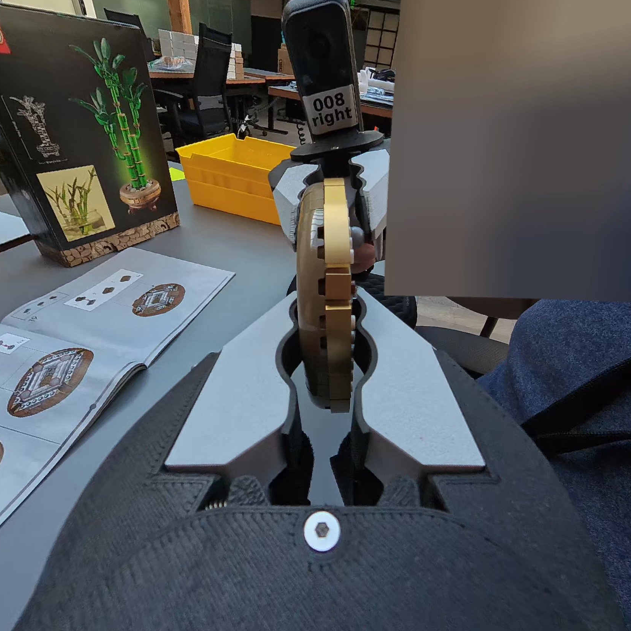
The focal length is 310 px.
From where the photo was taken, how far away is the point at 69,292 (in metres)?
0.394

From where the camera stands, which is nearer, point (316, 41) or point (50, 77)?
point (316, 41)

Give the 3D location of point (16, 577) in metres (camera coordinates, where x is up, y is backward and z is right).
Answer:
(-0.159, -0.193, -0.180)

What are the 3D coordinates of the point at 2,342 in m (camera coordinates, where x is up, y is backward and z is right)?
(-0.026, -0.308, -0.298)

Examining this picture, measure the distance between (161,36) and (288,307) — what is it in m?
3.720

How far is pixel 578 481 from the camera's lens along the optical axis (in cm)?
14.0

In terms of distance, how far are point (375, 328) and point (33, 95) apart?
464mm

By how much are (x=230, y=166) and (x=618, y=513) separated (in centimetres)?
63.4

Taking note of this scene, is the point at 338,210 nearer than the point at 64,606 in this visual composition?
No

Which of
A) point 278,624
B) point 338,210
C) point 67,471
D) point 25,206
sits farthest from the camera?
point 25,206

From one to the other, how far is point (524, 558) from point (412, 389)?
0.127ft

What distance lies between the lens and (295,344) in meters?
0.107

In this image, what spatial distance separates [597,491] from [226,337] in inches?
13.18

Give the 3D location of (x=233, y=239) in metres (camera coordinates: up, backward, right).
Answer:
(0.136, -0.553, -0.144)

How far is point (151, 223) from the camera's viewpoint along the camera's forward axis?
1.687ft

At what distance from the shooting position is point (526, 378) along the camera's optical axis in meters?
0.206

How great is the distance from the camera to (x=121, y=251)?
18.87 inches

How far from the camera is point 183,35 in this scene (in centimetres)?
265.9

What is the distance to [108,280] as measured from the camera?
42.4 cm

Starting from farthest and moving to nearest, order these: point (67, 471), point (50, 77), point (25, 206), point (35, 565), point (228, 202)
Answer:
point (228, 202) > point (25, 206) > point (50, 77) > point (67, 471) > point (35, 565)

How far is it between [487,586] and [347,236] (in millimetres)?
86

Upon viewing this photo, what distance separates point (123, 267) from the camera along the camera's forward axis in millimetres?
450

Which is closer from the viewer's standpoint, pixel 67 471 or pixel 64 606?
pixel 64 606
